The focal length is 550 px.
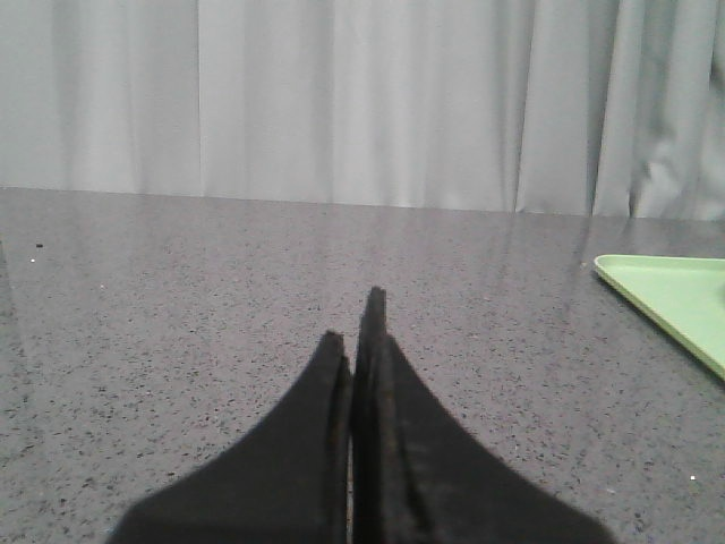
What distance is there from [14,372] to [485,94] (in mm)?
616

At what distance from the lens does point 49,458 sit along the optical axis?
25.6cm

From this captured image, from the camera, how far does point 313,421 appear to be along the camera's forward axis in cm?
8.2

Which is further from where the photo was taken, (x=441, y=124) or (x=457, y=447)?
(x=441, y=124)

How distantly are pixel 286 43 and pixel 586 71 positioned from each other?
1.282 ft

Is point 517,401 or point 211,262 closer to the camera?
point 517,401

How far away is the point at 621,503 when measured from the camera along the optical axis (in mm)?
245

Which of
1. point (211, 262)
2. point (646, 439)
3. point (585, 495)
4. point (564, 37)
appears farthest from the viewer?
point (564, 37)

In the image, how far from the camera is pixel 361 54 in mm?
723

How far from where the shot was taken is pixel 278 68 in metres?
0.72

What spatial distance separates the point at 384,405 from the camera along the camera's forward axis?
88 mm

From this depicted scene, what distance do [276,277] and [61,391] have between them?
0.692ft

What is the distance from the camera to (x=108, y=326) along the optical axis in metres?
0.39

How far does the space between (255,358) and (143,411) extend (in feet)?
0.25

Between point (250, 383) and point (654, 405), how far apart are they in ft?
0.76

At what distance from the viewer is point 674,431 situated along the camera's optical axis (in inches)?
11.75

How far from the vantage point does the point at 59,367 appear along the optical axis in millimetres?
331

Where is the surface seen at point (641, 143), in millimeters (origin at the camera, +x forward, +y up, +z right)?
(775, 143, 385)

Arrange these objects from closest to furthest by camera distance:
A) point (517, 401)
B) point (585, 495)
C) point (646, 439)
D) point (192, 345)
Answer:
1. point (585, 495)
2. point (646, 439)
3. point (517, 401)
4. point (192, 345)

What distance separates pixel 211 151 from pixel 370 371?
698 millimetres

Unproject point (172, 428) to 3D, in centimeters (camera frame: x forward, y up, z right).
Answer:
(28.1, -9.1, -9.6)

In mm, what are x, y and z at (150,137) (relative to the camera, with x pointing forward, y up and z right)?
(750, 146, -286)
